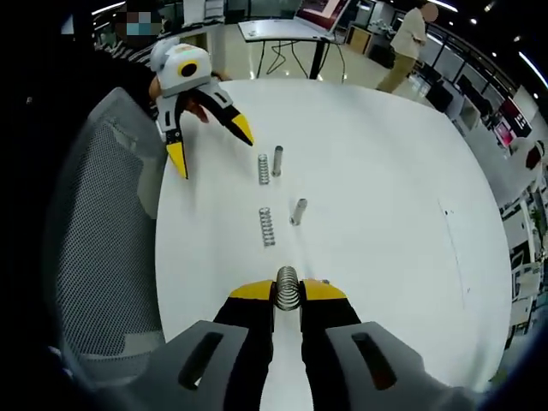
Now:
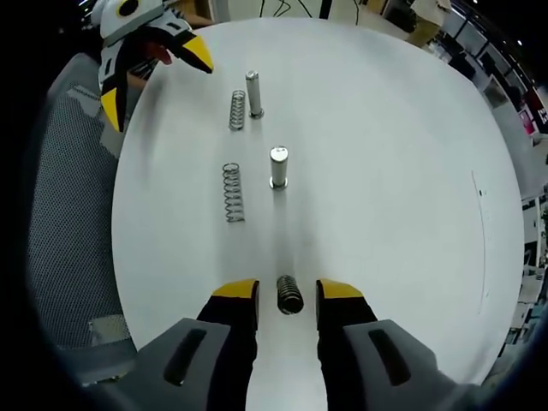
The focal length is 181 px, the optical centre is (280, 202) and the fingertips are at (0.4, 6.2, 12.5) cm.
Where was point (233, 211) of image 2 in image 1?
[268, 238]
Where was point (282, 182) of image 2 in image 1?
[299, 219]
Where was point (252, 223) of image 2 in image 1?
[279, 247]
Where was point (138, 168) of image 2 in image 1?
[183, 204]
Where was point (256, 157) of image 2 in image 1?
[279, 203]
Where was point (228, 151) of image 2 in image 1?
[259, 198]
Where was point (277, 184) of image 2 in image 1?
[296, 221]
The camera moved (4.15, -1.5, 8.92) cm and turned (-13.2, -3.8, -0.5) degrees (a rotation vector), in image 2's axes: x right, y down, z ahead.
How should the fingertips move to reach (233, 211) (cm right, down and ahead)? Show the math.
In image 1: (268, 238)
Lens distortion: small
With the camera's turn undone = (268, 238) rotated by (13.2, 3.8, 0.5) degrees = (280, 196)
Parallax in x = 280 − 233 = 47 px
Pixels from centre = 280 − 280 = 0 px
Depth = (focal length × move right − pixels from centre × move ahead) ÷ parallax = (181 × 4.15 − 0 × 8.92) ÷ 47 = (751.15 − 0) ÷ 47 = 751.15 ÷ 47 = 16.0 cm
Right of the camera = (x − centre x) × depth ÷ focal length = (233 − 280) × 16.0 ÷ 181 = -4.2 cm
Down from the camera = (y − centre y) × depth ÷ focal length = (211 − 202) × 16.0 ÷ 181 = 0.8 cm
From the fingertips = (right, down, depth) − fingertips = (-4.2, 0.8, 16.0) − (0.4, 6.2, 12.5) = (-4.6, -5.4, 3.5) cm
Would closing now pinch that exact spot? no
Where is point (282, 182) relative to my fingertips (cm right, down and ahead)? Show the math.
In image 1: (299, 219)
Lens distortion: small
With the camera's turn undone = (299, 219) rotated by (13.2, 3.8, 0.5) degrees = (311, 177)
Parallax in x = 311 − 282 = 29 px
Pixels from centre = 311 − 280 = 31 px
Depth = (focal length × move right − pixels from centre × move ahead) ÷ parallax = (181 × 4.15 − 31 × 8.92) ÷ 29 = (751.15 − 276.52) ÷ 29 = 474.63 ÷ 29 = 16.4 cm
Right of the camera = (x − centre x) × depth ÷ focal length = (282 − 280) × 16.4 ÷ 181 = 0.2 cm
Down from the camera = (y − centre y) × depth ÷ focal length = (182 − 202) × 16.4 ÷ 181 = -1.8 cm
From the fingertips = (right, down, depth) − fingertips = (0.2, -1.8, 16.4) − (0.4, 6.2, 12.5) = (-0.2, -8.0, 3.9) cm
Would closing now pinch that exact spot? no
